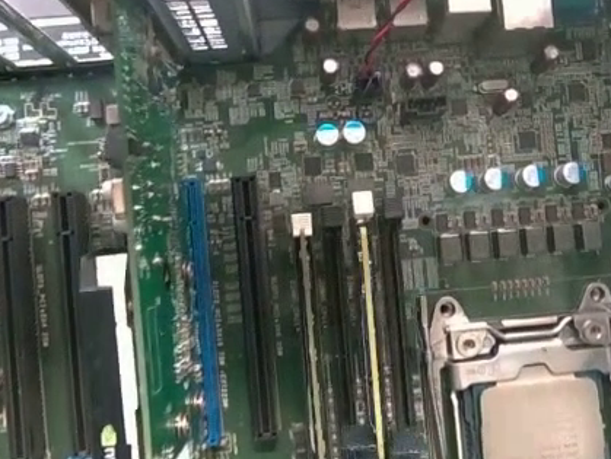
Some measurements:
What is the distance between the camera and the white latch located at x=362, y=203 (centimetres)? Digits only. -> 18.9
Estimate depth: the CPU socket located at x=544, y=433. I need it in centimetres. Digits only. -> 19.7
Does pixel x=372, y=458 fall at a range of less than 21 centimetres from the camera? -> yes
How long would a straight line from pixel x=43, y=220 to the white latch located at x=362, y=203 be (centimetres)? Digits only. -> 11.3
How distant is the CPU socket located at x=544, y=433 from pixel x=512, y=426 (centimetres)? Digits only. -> 1.2
